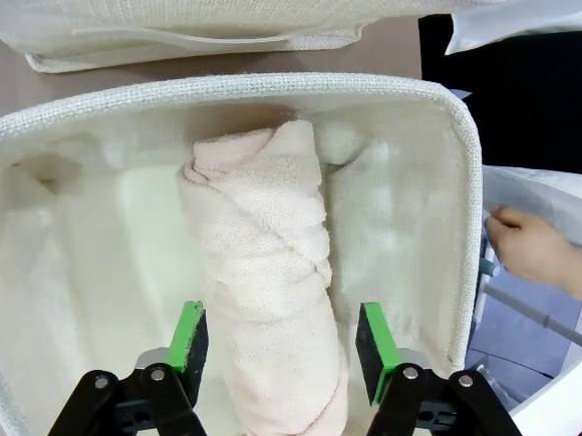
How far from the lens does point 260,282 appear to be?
0.539ft

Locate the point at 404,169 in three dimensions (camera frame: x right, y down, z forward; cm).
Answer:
(6.8, -2.9, 20.9)

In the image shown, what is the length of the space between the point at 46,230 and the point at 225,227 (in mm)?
111

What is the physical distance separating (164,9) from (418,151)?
0.477 feet

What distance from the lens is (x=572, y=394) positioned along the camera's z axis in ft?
2.00

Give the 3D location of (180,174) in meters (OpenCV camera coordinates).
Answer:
(-0.053, -0.021, 0.168)

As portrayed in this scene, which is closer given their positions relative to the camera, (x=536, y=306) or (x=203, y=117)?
(x=203, y=117)

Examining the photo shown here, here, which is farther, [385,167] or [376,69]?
[376,69]

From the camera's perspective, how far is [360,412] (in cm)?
27.1

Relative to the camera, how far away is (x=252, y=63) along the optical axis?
0.710ft

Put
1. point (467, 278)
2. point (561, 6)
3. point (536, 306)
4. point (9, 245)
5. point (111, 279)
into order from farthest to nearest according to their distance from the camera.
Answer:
point (536, 306) > point (561, 6) > point (111, 279) > point (467, 278) > point (9, 245)

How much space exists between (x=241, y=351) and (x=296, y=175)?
3.60 inches

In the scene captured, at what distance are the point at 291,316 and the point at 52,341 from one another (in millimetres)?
136

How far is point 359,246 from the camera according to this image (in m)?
0.24

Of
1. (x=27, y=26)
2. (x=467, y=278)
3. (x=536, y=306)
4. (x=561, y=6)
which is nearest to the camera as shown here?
(x=27, y=26)

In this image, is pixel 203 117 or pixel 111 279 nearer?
pixel 203 117

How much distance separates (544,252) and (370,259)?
22.3 cm

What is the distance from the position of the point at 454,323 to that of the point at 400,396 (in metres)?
0.11

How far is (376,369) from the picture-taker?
0.379ft

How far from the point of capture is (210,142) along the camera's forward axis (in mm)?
162

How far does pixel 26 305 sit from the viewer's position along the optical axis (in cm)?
14.3

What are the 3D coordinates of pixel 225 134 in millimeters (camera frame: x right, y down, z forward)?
(-32, -41, 175)

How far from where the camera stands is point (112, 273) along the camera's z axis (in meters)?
0.21
